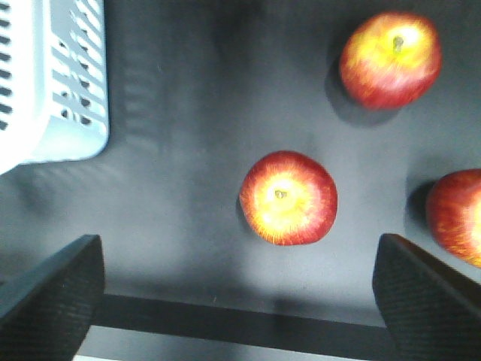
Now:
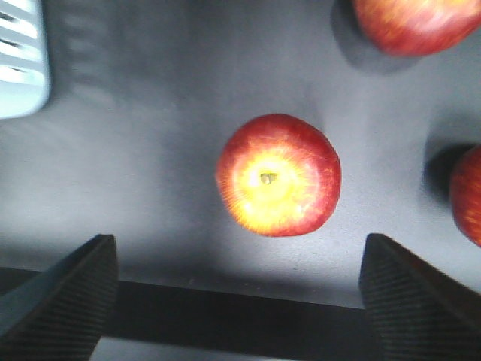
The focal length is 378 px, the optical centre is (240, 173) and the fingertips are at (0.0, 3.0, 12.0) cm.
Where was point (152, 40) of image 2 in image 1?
[190, 101]
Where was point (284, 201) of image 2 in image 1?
[293, 211]
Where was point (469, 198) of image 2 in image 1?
[438, 213]
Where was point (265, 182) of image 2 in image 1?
[279, 196]
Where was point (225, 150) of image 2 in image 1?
[247, 175]
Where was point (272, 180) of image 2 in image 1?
[284, 196]
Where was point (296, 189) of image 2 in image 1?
[302, 202]
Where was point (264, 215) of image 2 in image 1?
[279, 223]
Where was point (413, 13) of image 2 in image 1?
[381, 77]
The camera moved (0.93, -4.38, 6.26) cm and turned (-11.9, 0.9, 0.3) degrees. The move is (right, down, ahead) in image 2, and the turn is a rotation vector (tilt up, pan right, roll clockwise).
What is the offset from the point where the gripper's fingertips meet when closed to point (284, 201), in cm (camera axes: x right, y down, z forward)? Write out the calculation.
Match in image 1: (293, 211)
Lens distortion: small
Corrected for the turn = (293, 211) rotated by (11.9, -0.9, -0.3) degrees = (287, 132)
Parallax in y = 132 − 201 = -69 px
Pixels from centre = 132 − 173 = -41 px
Depth = (focal length × move down − pixels from centre × move ahead) / parallax = (378 × (-4.38) − (-41) × 6.26) / (-69) = (-1655.64 − (-256.66)) / (-69) = -1398.98 / (-69) = 20.3 cm
Right of the camera = (x − centre x) × depth / focal length = (284 − 240) × 20.3 / 378 = 2.4 cm
Down from the camera = (y − centre y) × depth / focal length = (201 − 173) × 20.3 / 378 = 1.5 cm
From the fingertips = (right, down, depth) − fingertips = (2.4, 1.5, 20.3) − (0.0, 3.0, 12.0) = (2.4, -1.5, 8.3) cm
If I closed now, would that point be between the fingertips? no
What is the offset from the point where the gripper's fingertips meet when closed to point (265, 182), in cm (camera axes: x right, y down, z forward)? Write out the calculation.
Match in image 1: (279, 196)
Lens distortion: small
Corrected for the turn = (279, 196) rotated by (11.9, -0.9, -0.3) degrees = (273, 117)
Parallax in y = 117 − 182 = -65 px
Pixels from centre = 117 − 173 = -56 px
Depth = (focal length × move down − pixels from centre × move ahead) / parallax = (378 × (-4.38) − (-56) × 6.26) / (-65) = (-1655.64 − (-350.56)) / (-65) = -1305.08 / (-65) = 20.1 cm
Right of the camera = (x − centre x) × depth / focal length = (265 − 240) × 20.1 / 378 = 1.3 cm
Down from the camera = (y − centre y) × depth / focal length = (182 − 173) × 20.1 / 378 = 0.5 cm
From the fingertips = (right, down, depth) − fingertips = (1.3, 0.5, 20.1) − (0.0, 3.0, 12.0) = (1.3, -2.5, 8.1) cm
If I closed now, would that point be between the fingertips? no
